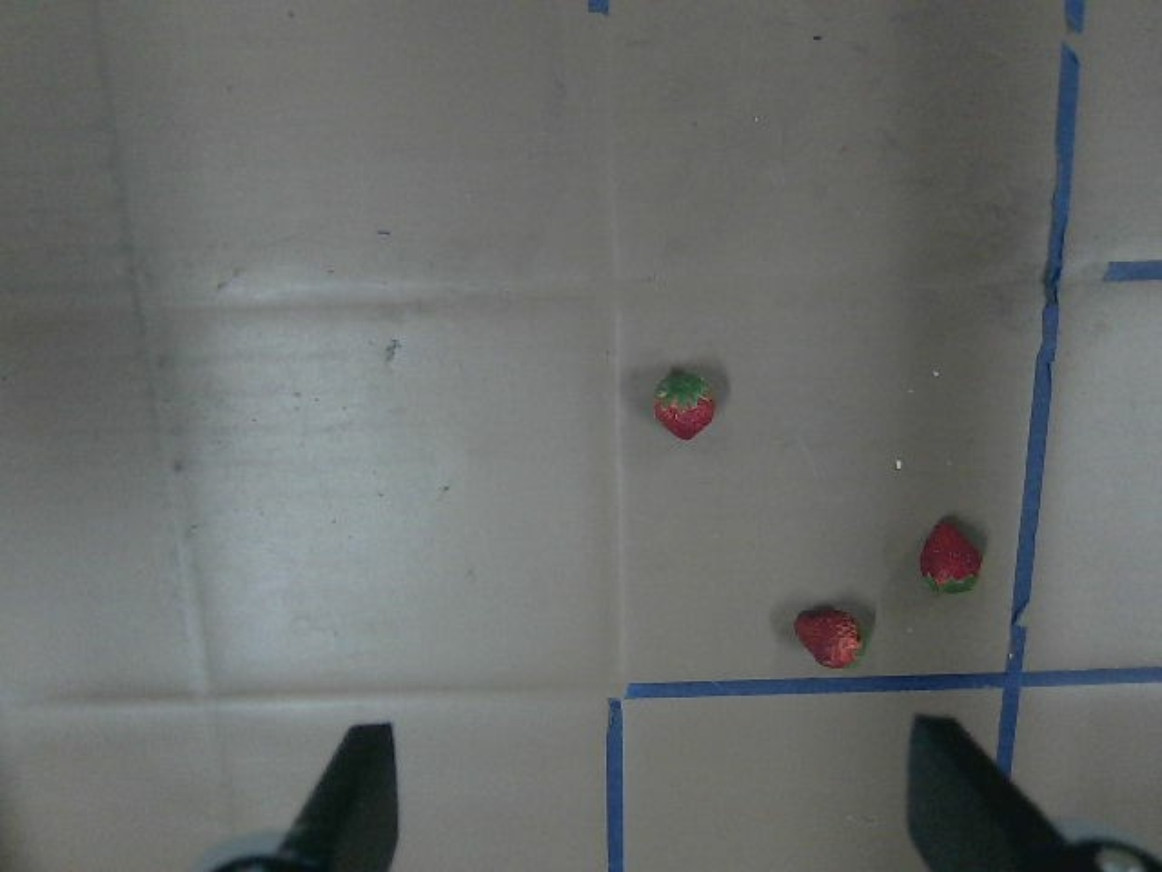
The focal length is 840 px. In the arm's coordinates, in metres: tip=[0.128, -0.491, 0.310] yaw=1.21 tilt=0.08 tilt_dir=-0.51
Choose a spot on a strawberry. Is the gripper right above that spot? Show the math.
Strawberry: pixel (683, 400)
Where the gripper would land: (614, 444)
Error right in the image ≈ 0.035 m
Error up in the image ≈ 0.028 m
Image right, in the arm's axes = (cos(yaw), sin(yaw)) = (cos(1.21), sin(1.21)) = (0.353, 0.936)
Image up, in the arm's axes = (-sin(yaw), cos(yaw)) = (-0.936, 0.353)
Move = error right × image right + error up × image up = 0.035 × (0.353, 0.936) + 0.028 × (-0.936, 0.353) = (-0.014, 0.043) m
Goal = tip + move = (0.128, -0.491) + (-0.014, 0.043) = (0.114, -0.448) m
Length of the move = √((-0.014)² + 0.043²) = 0.045 m
Lined up (within 0.02 m)? 0.045 ≥ 0.02, so no
